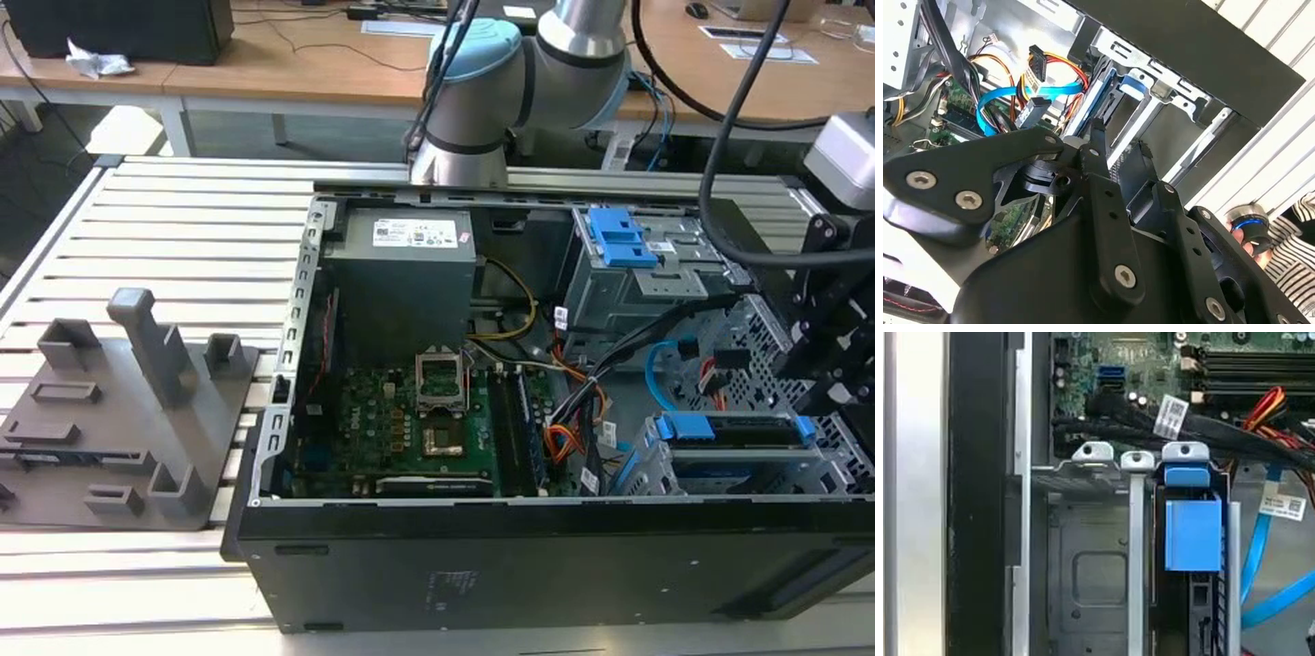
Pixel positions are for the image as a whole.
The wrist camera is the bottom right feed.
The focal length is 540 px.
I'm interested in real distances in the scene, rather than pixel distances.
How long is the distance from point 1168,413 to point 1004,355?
0.100m

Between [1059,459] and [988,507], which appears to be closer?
[988,507]

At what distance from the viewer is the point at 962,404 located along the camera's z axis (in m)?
0.191

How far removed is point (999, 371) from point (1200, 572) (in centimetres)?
10.2

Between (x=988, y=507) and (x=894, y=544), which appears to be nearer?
(x=988, y=507)

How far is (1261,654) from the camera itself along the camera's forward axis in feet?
1.129

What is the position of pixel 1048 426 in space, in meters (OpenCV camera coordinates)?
(-0.030, -0.042, 0.346)

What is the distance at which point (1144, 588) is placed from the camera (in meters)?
0.202

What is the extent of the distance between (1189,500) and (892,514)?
0.808ft

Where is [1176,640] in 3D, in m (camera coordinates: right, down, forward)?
(0.029, 0.055, 0.200)

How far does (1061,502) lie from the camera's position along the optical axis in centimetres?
35.7

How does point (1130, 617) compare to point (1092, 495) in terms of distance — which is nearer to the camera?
point (1130, 617)

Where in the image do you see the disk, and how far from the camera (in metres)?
(1189, 547), 0.197 metres

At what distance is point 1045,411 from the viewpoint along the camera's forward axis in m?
0.330

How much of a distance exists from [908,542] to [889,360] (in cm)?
12.3

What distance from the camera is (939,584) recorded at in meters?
0.371

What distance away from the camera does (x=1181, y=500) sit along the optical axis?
198 millimetres

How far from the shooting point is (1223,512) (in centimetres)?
20.6
